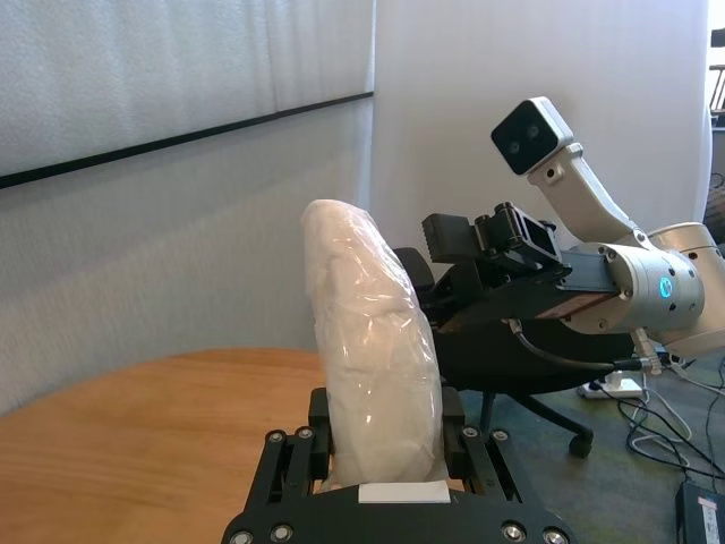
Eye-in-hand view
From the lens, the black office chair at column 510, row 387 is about one hundred two centimetres away.
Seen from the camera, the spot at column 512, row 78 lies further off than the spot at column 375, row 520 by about ninety-six centimetres.
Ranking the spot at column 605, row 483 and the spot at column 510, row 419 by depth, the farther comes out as the spot at column 510, row 419.
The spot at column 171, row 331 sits seventy centimetres from the camera.
